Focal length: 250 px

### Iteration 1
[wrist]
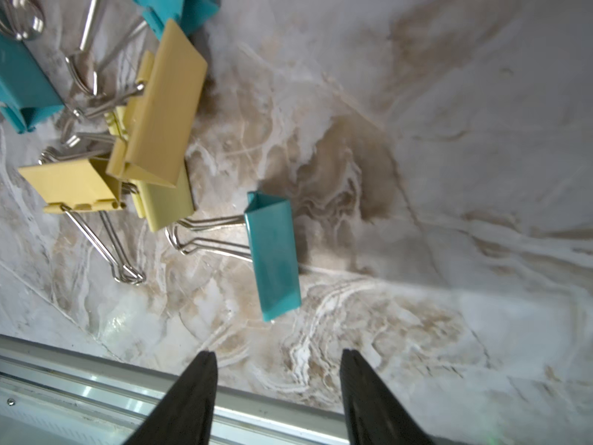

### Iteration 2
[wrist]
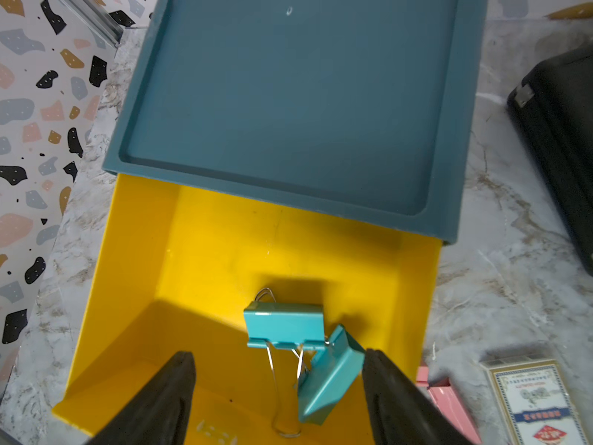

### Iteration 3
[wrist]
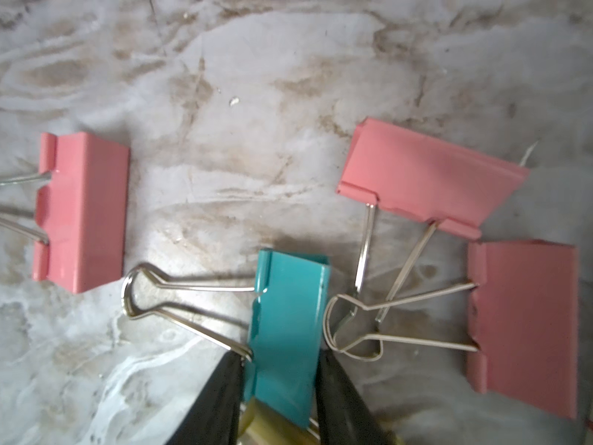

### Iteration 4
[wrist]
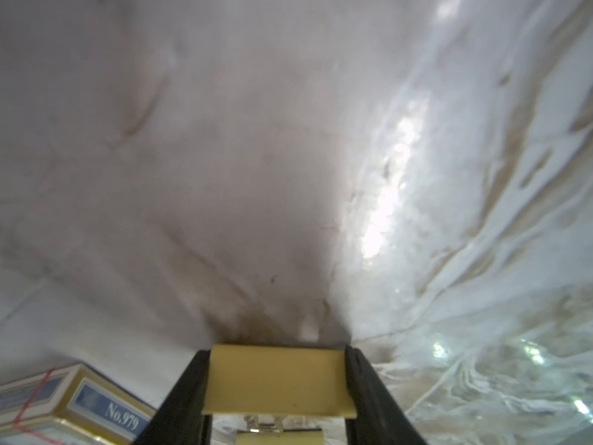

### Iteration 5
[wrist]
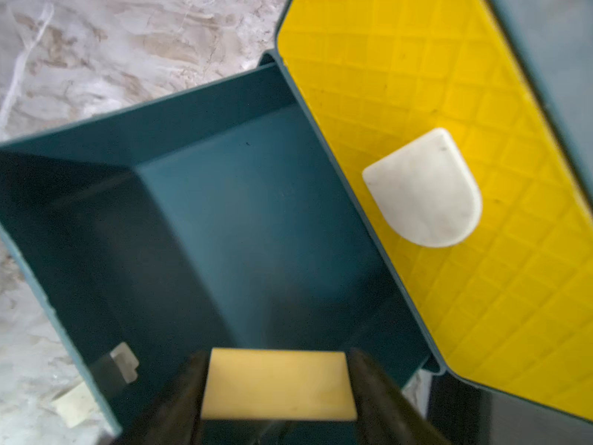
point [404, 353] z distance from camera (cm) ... 16.1
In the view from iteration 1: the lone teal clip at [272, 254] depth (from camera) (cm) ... 10.3
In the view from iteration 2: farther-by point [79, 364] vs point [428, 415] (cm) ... 7.9
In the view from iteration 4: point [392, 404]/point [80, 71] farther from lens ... point [392, 404]
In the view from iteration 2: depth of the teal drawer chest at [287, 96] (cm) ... 12.6
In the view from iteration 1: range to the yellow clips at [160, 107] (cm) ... 8.1
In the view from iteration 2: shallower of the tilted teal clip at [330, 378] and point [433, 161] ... point [433, 161]
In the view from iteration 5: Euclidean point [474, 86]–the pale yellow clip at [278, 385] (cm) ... 10.1
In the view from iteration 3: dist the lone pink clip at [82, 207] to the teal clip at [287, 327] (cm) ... 7.9
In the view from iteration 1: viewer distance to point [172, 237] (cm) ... 14.1
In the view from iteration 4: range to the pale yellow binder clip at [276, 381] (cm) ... 8.7
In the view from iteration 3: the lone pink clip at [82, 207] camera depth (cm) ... 7.9
